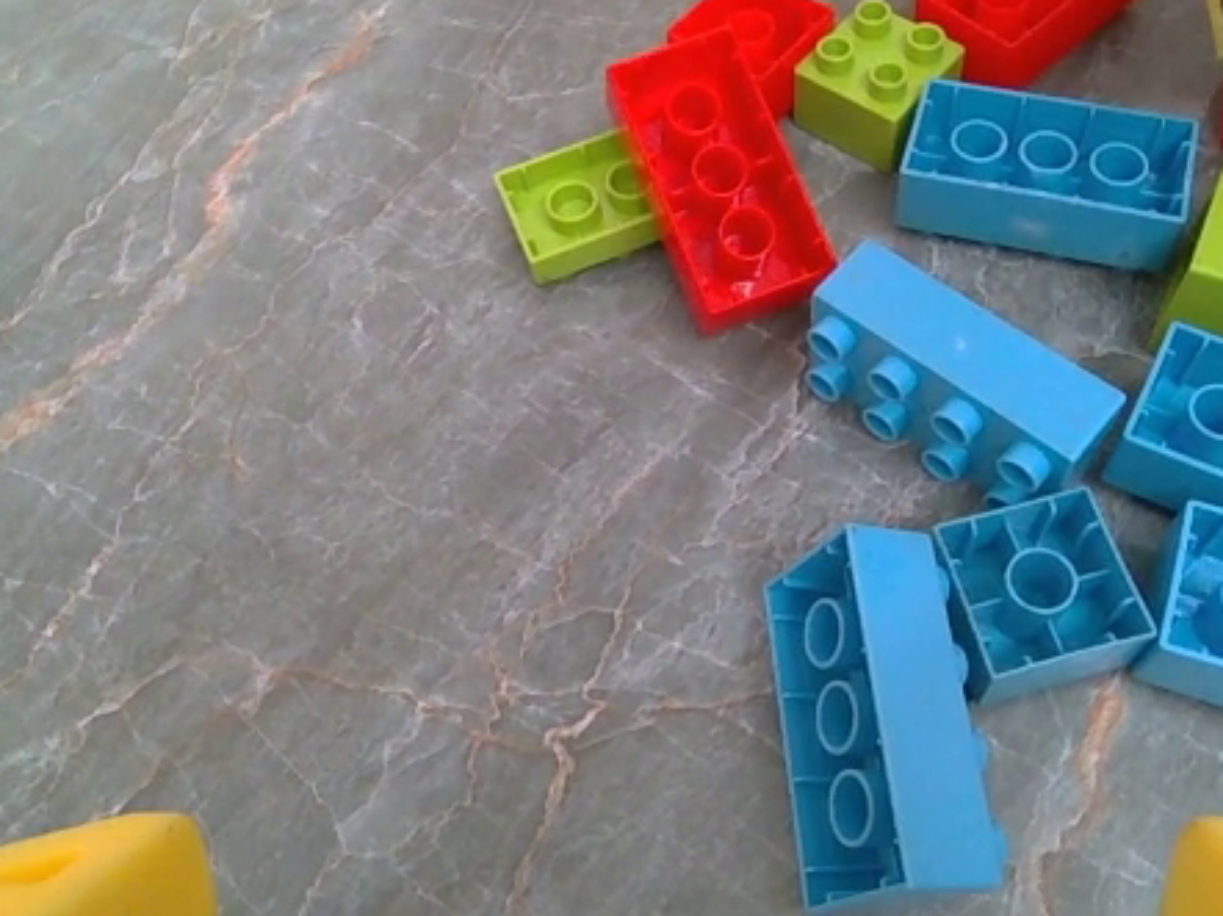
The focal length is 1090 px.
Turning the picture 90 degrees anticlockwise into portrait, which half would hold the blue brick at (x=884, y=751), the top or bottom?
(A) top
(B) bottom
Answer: A
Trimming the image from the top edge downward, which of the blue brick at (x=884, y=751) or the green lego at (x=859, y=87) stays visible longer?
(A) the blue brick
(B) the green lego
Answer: A
